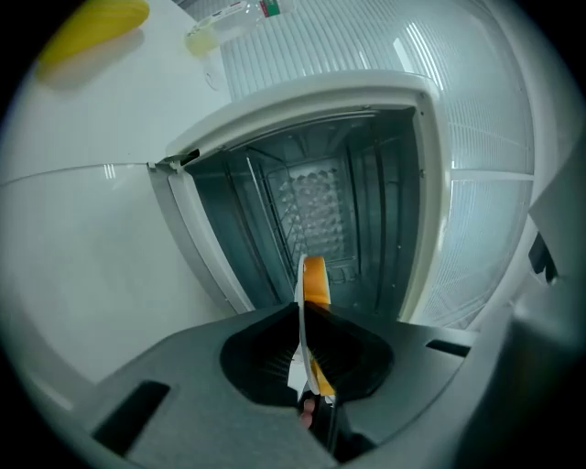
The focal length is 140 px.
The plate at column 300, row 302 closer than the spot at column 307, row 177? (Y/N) Y
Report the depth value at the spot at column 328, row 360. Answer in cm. ~7.1 centimetres
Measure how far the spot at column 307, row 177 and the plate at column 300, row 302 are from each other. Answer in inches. ~10.9 inches
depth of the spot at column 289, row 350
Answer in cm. ~8.6 centimetres
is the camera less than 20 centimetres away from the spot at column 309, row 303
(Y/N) Y
